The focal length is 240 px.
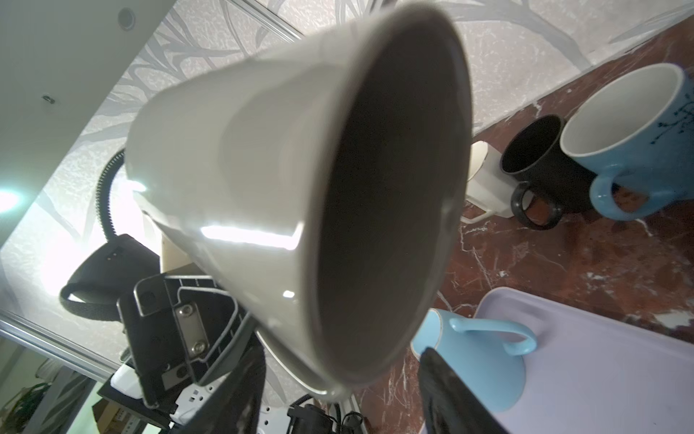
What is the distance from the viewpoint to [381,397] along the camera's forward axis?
48.3cm

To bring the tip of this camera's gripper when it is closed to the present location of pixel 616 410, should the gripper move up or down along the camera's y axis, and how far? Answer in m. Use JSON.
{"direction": "down", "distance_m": 0.096}

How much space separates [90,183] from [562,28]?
1.11 metres

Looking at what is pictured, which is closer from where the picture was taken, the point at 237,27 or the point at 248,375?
the point at 248,375

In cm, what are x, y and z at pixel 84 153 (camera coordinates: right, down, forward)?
(-69.7, -16.9, 67.1)

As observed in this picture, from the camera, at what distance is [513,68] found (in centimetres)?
51.7

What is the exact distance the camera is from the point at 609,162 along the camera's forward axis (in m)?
0.21

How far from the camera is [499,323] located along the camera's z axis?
0.866ft

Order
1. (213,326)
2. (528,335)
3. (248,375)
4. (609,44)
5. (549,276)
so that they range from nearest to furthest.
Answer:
(248,375) < (213,326) < (528,335) < (549,276) < (609,44)

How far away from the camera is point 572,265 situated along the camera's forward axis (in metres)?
0.29

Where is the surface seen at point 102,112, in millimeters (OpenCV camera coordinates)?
(-660, -279, 683)

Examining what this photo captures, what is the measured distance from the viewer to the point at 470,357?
0.27m

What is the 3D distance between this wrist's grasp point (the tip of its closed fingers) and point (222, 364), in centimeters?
7.5

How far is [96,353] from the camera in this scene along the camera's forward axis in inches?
25.66

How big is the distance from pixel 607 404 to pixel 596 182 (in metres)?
0.18

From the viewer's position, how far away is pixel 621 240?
257mm

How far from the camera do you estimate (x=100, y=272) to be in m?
0.19

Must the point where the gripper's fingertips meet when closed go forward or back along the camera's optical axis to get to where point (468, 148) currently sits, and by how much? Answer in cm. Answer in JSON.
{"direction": "back", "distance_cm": 2.1}

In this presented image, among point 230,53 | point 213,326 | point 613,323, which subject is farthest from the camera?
point 230,53

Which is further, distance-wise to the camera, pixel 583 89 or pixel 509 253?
pixel 583 89

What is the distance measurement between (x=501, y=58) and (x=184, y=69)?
830 millimetres

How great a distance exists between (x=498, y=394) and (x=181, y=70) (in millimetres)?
981

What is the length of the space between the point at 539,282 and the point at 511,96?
456mm

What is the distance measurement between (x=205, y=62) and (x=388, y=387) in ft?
3.06

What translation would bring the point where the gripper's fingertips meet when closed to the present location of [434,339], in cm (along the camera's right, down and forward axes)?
(11.0, 7.7, 18.2)

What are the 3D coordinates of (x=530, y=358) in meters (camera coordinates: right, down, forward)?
(0.219, 0.147, 0.276)

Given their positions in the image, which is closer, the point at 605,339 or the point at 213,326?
the point at 213,326
